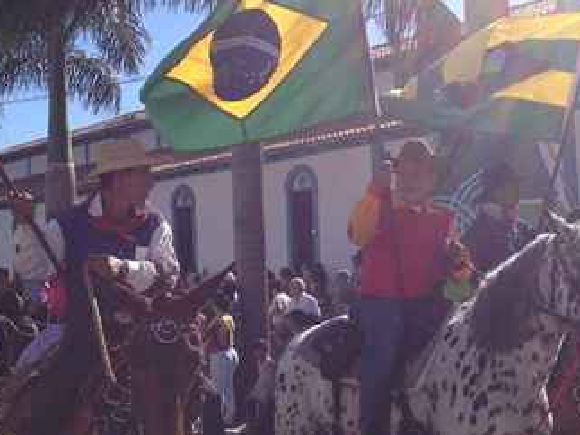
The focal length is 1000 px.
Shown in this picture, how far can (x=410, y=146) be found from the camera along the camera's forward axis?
633 cm

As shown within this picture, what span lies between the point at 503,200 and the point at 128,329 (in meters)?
3.22

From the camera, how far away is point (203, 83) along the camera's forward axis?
7688mm

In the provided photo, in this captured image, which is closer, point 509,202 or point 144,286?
point 144,286

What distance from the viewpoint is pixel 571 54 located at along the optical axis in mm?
9945

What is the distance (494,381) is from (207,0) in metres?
12.2

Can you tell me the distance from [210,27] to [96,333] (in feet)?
12.0

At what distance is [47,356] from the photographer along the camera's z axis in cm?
561

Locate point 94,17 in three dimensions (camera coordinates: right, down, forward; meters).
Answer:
(-3.19, -3.26, 16.14)

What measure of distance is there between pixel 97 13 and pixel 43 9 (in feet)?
5.15

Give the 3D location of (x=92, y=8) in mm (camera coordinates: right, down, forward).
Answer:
(-3041, -3219, 15252)

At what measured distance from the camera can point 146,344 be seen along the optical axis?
466 cm

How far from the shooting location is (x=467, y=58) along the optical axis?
974cm

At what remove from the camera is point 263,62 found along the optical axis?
7.71 meters

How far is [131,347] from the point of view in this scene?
4.71 metres

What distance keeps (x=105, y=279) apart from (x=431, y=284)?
2.33m

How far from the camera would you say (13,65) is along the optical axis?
2107 cm

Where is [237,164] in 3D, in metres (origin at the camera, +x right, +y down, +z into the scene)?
(-0.64, -0.65, 12.29)

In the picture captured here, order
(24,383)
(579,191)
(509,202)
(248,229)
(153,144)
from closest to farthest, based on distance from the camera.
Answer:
1. (24,383)
2. (509,202)
3. (248,229)
4. (579,191)
5. (153,144)

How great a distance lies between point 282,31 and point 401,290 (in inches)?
102

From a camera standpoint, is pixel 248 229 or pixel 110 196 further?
pixel 248 229

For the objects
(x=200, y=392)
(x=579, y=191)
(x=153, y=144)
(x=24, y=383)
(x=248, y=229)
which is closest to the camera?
(x=200, y=392)

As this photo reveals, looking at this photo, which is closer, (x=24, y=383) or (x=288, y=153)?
(x=24, y=383)
